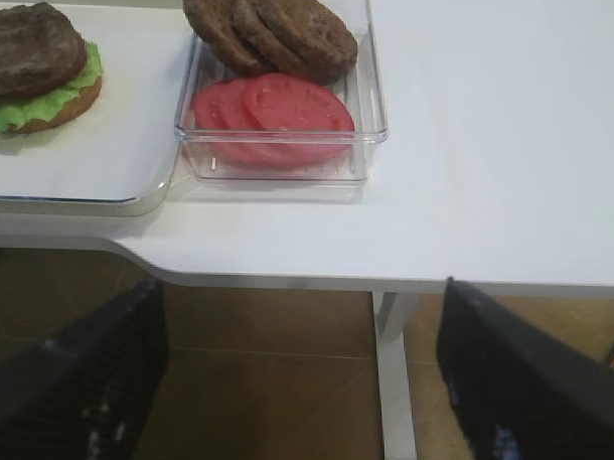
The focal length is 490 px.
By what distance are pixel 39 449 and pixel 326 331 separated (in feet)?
3.717

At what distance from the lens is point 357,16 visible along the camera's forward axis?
0.423 metres

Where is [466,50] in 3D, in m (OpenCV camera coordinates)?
(0.143, -0.161, 0.439)

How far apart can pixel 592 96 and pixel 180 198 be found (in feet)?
1.127

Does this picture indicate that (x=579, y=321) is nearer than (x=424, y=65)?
No

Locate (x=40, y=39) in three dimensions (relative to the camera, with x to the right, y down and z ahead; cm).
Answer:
(-19.2, -13.7, 35.2)

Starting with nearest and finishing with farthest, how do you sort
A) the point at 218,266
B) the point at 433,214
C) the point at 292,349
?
1. the point at 218,266
2. the point at 433,214
3. the point at 292,349

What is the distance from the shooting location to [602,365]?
3.12 inches

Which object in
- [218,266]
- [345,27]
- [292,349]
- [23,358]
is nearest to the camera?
[23,358]

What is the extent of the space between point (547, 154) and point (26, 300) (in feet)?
3.982

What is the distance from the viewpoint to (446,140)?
1.224 feet

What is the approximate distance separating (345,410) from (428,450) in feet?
0.599

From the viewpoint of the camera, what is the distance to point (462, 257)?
12.37 inches

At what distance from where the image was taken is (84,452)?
0.268 ft

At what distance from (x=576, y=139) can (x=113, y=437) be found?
39.1 cm

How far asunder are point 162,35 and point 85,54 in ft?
0.268

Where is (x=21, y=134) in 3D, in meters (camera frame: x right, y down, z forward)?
(-0.205, -0.069, 0.354)

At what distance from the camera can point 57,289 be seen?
121.9cm

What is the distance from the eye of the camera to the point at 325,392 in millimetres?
1099

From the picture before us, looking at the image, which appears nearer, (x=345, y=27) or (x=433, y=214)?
(x=433, y=214)

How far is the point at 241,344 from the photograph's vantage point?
1.156 m

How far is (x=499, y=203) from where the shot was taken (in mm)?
340
